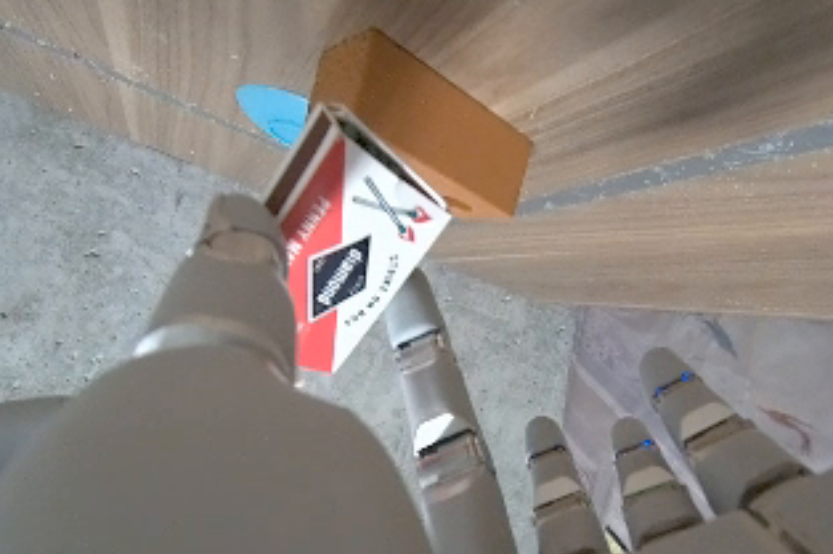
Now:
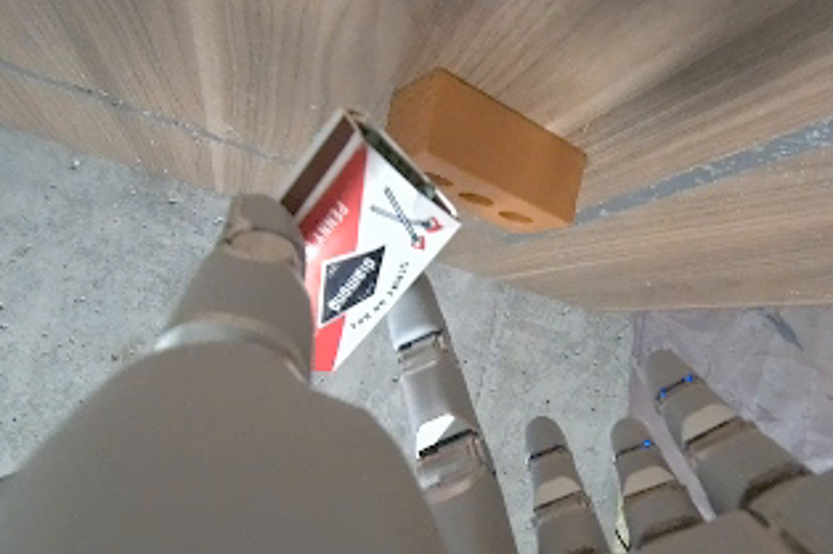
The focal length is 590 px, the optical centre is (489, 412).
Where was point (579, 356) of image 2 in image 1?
[519, 346]
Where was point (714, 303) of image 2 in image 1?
[656, 305]
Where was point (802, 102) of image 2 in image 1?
[759, 111]
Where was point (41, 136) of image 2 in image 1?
out of view
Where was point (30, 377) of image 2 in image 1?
out of view
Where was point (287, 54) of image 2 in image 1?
out of view
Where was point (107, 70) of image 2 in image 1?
out of view
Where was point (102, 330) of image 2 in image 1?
out of view
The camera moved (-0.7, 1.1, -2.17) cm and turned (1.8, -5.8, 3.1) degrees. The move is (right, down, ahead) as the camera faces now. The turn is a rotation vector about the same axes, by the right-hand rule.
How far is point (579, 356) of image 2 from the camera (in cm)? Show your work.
Match in image 1: (519, 346)
Lens distortion: small
With the camera's turn undone = (519, 346) rotated by (-1.8, 5.8, -3.1) degrees = (576, 361)
Shift in y = 361 - 356 = 5 px, too small to triangulate
Depth by eye: about 86.5 cm
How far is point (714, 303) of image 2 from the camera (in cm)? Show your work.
Match in image 1: (656, 305)
Lens distortion: small, but non-square pixels can throw off triangulation
Depth by eye: about 61.8 cm
